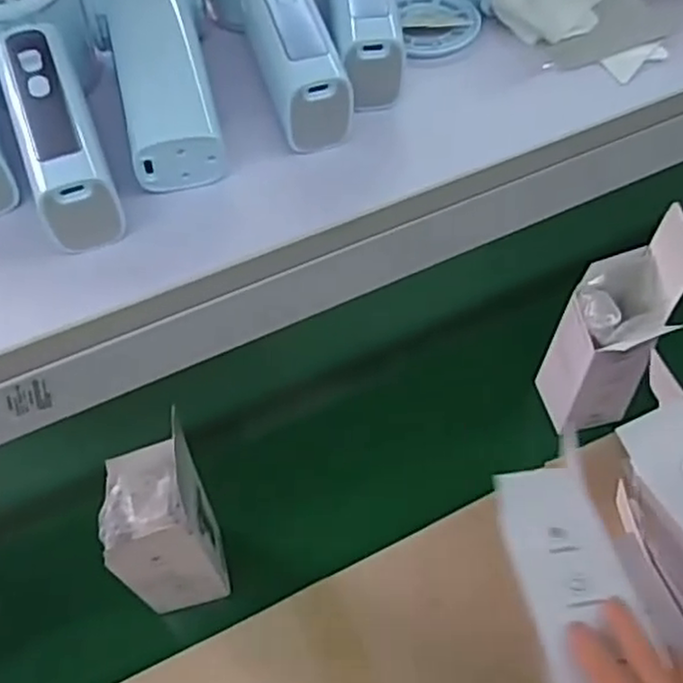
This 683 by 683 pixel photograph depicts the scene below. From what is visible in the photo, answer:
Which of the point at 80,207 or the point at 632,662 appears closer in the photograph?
the point at 80,207

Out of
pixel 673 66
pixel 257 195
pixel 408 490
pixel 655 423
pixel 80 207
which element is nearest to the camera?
pixel 80 207

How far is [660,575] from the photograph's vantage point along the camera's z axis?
1.993ft

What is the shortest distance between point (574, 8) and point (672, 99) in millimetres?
69

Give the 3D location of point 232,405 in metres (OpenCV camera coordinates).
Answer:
(-0.122, 0.072, 0.783)

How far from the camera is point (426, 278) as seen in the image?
807 millimetres

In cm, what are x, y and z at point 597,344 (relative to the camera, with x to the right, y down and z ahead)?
(22.8, 0.4, 64.3)

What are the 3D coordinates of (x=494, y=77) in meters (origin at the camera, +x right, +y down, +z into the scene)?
(0.077, -0.134, 0.370)

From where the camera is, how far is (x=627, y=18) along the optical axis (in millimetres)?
380

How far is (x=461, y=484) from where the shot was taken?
740 mm

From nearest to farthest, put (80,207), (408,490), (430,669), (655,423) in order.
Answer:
(80,207), (655,423), (430,669), (408,490)

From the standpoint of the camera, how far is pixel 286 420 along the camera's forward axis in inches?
31.00

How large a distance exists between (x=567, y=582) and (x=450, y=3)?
14.60 inches

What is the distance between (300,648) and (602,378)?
390 millimetres

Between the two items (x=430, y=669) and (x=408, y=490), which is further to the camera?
(x=408, y=490)

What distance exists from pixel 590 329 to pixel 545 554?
231 millimetres

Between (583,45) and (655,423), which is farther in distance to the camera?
(655,423)

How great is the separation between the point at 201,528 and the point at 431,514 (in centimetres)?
25.7

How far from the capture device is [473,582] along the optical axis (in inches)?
27.00

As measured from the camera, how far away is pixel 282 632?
687 mm

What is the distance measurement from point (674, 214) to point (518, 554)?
0.32m

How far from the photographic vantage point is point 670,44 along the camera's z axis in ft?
1.21

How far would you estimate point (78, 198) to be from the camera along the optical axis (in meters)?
0.27
